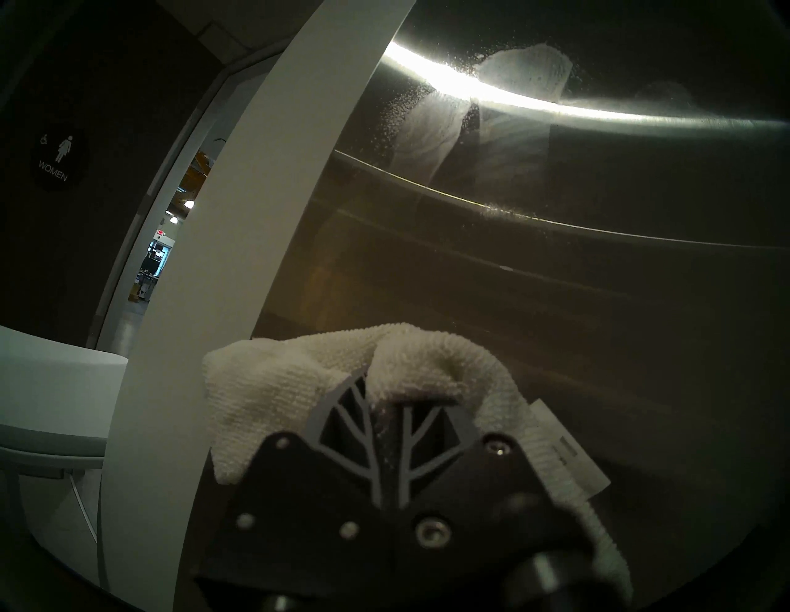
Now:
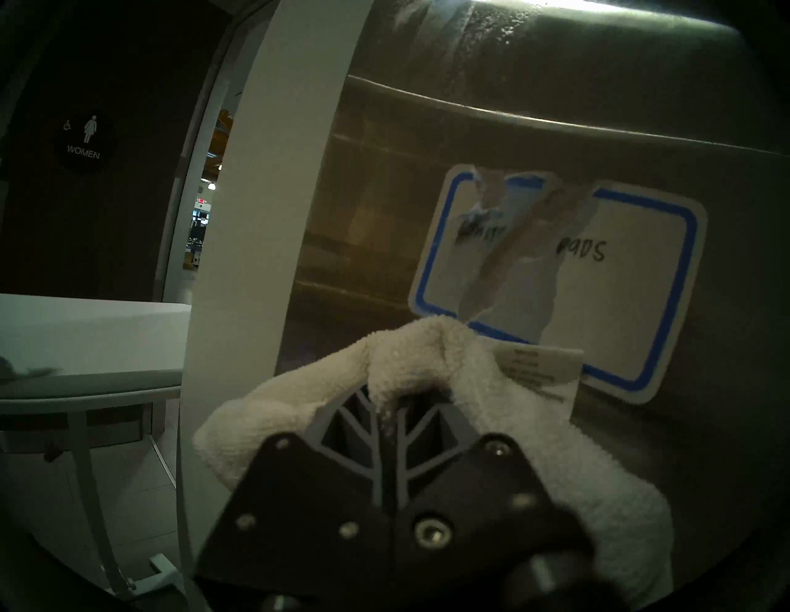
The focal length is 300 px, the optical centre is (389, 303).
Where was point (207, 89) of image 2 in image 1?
[187, 131]
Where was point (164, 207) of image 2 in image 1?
[120, 240]
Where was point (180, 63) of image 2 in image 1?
[166, 99]
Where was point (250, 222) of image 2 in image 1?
[202, 317]
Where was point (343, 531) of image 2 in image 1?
on the gripper
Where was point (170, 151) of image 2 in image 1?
[138, 185]
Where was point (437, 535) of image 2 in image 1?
on the gripper
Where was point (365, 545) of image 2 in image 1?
on the gripper
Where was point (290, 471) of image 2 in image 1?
on the gripper
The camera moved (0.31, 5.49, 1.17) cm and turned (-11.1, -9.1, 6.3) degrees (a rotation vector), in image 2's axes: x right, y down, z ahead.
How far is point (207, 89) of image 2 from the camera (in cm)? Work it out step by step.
Match in image 1: (187, 131)
Lens distortion: too large to triangulate
Depth ≈ 132.6 cm
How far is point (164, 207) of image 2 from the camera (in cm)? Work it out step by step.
Match in image 1: (120, 240)
Lens distortion: too large to triangulate
Depth ≈ 136.0 cm
